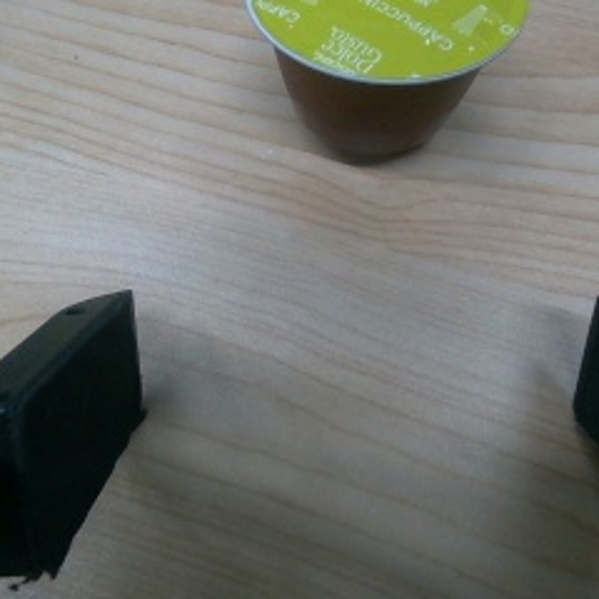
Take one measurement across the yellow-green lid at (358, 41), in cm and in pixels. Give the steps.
Actual size ~ 4.2 cm
Opposite edges: (273, 41), (510, 41)
Size in the image = 510 - 273 = 237 px
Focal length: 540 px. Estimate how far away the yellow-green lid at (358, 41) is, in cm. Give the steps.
Distance from the camera = focal length * actual size / size in the image = 540 * 4.2 / 237 = 9.6 cm
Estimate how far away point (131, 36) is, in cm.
14.9
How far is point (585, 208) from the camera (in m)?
0.120
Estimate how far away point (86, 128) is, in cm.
13.3
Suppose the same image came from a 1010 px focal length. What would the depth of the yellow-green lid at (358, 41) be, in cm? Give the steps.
Distance from the camera = focal length * actual size / size in the image = 1010 * 4.2 / 237 = 17.9 cm
